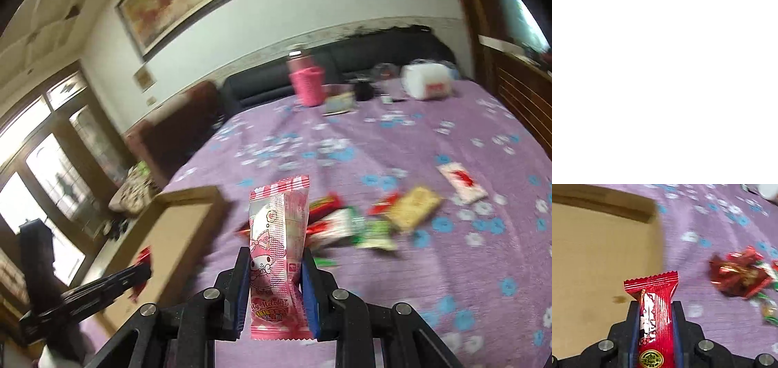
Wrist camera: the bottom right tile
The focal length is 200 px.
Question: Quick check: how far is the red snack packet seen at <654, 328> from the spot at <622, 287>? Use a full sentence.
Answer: Taking depth into account, the red snack packet seen at <654, 328> and the spot at <622, 287> are 11.0 cm apart.

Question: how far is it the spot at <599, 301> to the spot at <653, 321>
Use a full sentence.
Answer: The spot at <599, 301> and the spot at <653, 321> sit about 9.8 cm from each other.

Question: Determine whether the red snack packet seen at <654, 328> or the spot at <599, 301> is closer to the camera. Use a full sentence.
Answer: Weighing the red snack packet seen at <654, 328> against the spot at <599, 301> for camera distance, the nearer is the red snack packet seen at <654, 328>.

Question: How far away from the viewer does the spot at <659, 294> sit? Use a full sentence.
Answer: The distance from the camera to the spot at <659, 294> is 12.0 cm.

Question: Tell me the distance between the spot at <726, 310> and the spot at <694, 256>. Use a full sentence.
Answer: A straight line from the spot at <726, 310> to the spot at <694, 256> would be 8.7 cm long.

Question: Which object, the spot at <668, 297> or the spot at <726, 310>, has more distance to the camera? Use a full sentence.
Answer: In this photo, of the spot at <668, 297> and the spot at <726, 310>, the more distant one is the spot at <726, 310>.

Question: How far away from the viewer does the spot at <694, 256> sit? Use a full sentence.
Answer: The picture puts the spot at <694, 256> at a depth of 27.5 cm.

